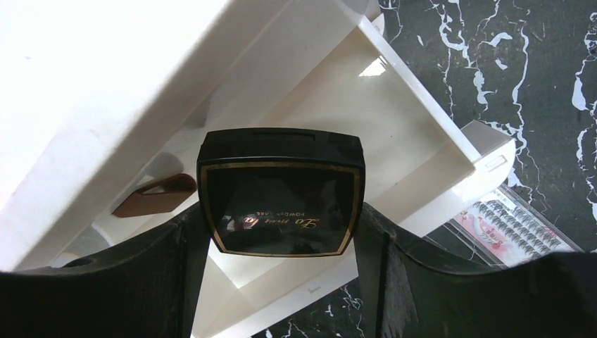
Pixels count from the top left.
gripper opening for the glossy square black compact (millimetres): 65
